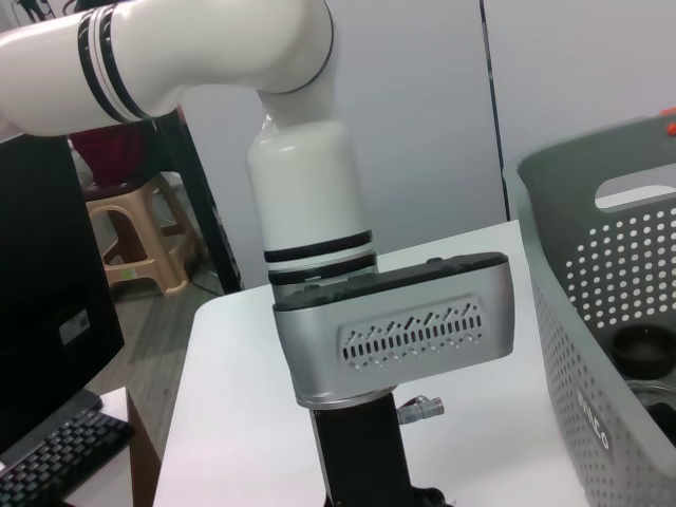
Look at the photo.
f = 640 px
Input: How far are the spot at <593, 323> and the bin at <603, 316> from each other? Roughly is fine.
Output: Around 1 centimeter
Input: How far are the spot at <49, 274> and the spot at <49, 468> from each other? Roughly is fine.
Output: Around 26 centimeters
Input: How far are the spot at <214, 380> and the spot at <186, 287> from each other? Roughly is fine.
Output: Around 188 centimeters
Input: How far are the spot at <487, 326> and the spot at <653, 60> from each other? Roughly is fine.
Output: Around 64 centimeters
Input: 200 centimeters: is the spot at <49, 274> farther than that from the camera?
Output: No
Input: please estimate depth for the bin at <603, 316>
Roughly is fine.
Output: Around 51 centimeters
